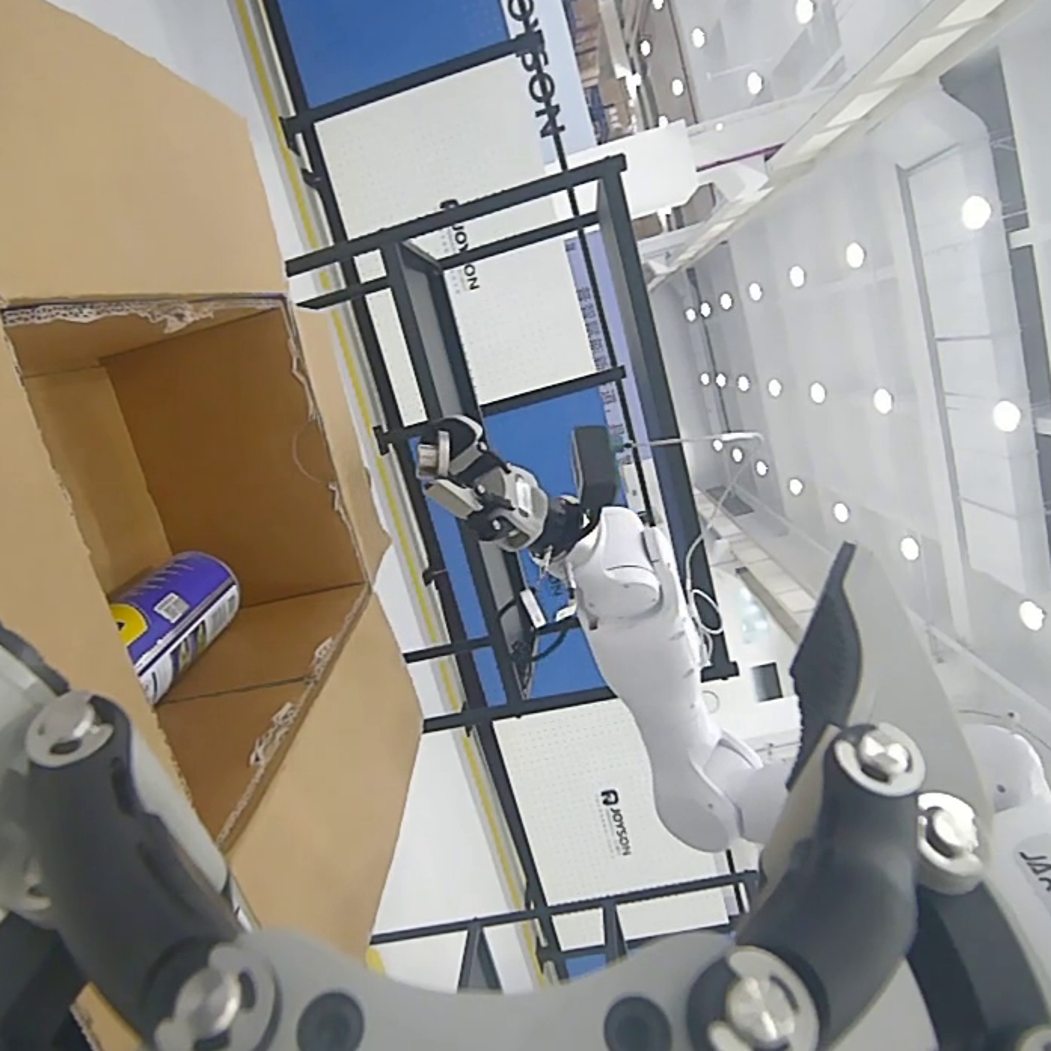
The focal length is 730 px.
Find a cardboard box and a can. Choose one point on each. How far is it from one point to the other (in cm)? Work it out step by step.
Cardboard box: pixel (139, 400), depth ~ 54.7 cm
Can: pixel (172, 609), depth ~ 46.2 cm
Difference in the image plane ~ 16.2 cm
Depth difference = 54.7 - 46.2 = 8.5 cm
Distance = sqrt(difference in the image plane**2 + depth difference**2) = sqrt(16.2**2 + 8.5**2) = 18.3 cm
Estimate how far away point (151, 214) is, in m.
0.342
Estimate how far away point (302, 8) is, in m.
2.966
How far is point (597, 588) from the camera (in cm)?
68.2
